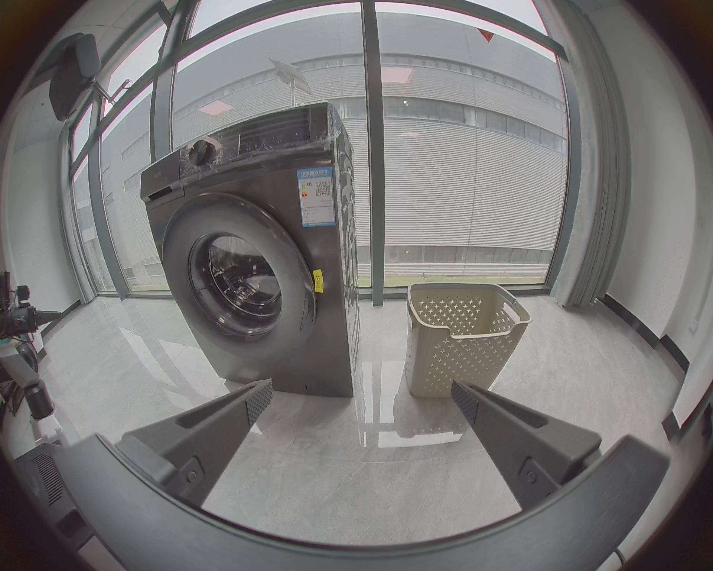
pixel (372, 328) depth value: 1.00 meters
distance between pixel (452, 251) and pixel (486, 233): 0.26 meters
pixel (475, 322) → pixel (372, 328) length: 0.50 meters
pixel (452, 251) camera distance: 1.15 meters
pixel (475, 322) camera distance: 0.71 meters
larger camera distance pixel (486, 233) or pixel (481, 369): pixel (486, 233)
